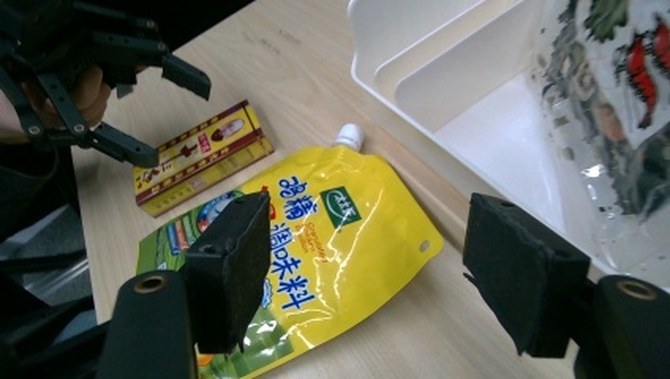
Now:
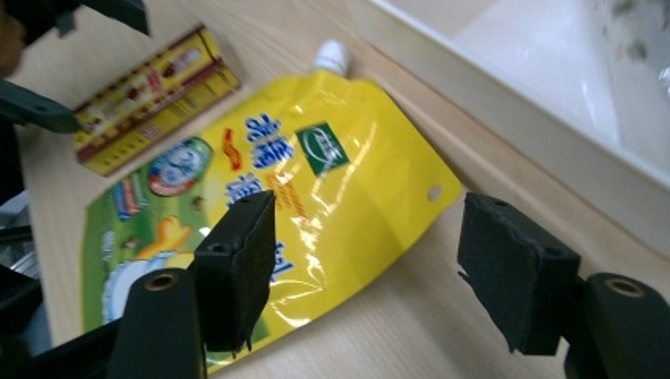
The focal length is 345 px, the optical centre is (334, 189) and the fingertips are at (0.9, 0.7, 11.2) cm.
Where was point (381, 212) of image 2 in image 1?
[385, 258]
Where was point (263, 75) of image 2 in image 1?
[293, 144]
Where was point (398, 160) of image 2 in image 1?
[399, 219]
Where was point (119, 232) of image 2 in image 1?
[171, 265]
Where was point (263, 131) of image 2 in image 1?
[293, 190]
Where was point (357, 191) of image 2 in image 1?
[367, 242]
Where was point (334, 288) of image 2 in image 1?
[345, 316]
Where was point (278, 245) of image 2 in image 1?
[303, 280]
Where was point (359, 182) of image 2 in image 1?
[368, 235]
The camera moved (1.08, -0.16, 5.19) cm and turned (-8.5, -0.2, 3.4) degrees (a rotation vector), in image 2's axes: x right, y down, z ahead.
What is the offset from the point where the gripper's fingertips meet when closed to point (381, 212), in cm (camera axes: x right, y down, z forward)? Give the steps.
In image 1: (385, 258)
Lens distortion: small
With the camera's turn undone = (385, 258) rotated by (8.5, 0.2, -3.4) degrees = (388, 203)
Parallax in y = 203 - 212 = -9 px, too small to triangulate
Depth by eye ≈ 15.1 cm
Right of the camera = (x - centre x) × depth / focal length = (381 - 334) × 15.1 / 345 = 2.1 cm
Down from the camera = (y - centre y) × depth / focal length = (212 - 189) × 15.1 / 345 = 1.0 cm
From the fingertips = (right, down, depth) - fingertips = (2.1, 1.0, 15.1) - (0.9, 0.7, 11.2) = (1.2, 0.3, 3.9) cm
If I closed now, would that point be between the fingertips? no
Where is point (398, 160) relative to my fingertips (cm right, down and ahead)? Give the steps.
In image 1: (399, 219)
Lens distortion: small
With the camera's turn undone = (399, 219) rotated by (8.5, 0.2, -3.4) degrees = (400, 164)
Parallax in y = 164 - 160 = 4 px, too small to triangulate
Depth by eye ≈ 15.9 cm
Right of the camera = (x - centre x) × depth / focal length = (398 - 334) × 15.9 / 345 = 2.9 cm
Down from the camera = (y - centre y) × depth / focal length = (160 - 189) × 15.9 / 345 = -1.3 cm
From the fingertips = (right, down, depth) - fingertips = (2.9, -1.3, 15.9) - (0.9, 0.7, 11.2) = (2.0, -2.0, 4.7) cm
If I closed now, would that point be between the fingertips? no
